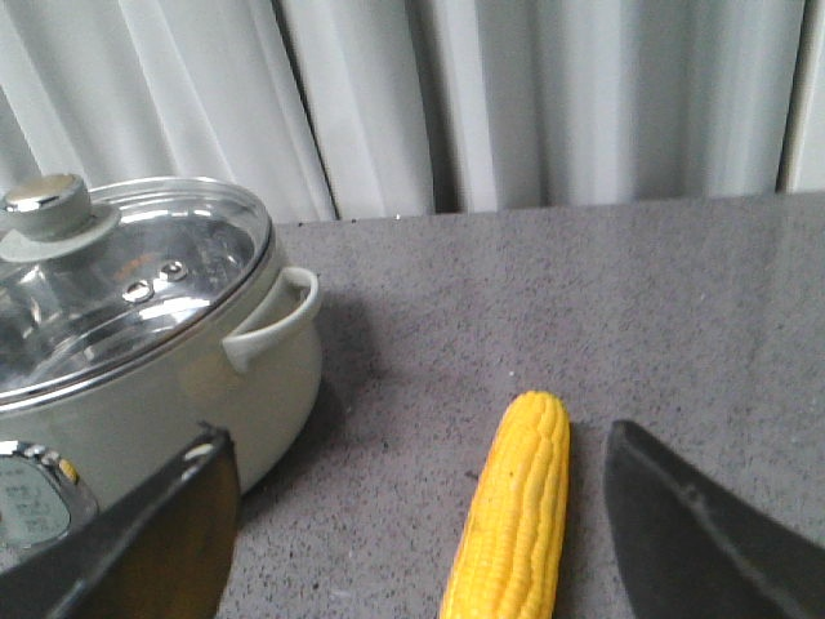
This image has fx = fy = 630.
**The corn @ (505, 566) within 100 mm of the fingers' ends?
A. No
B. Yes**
A

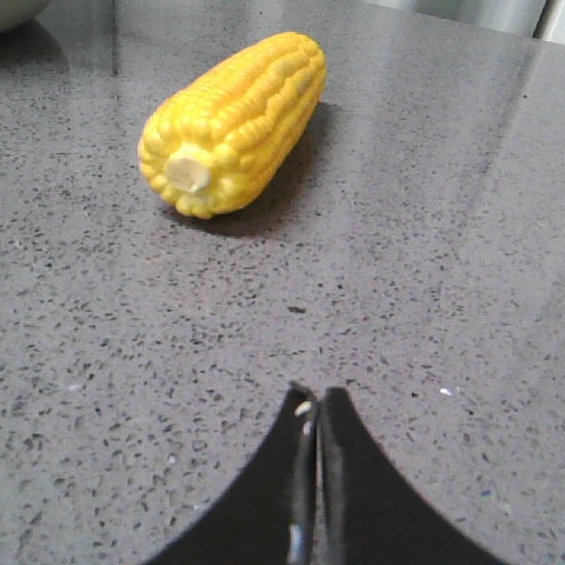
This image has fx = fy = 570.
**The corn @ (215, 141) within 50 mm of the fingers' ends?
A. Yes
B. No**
B

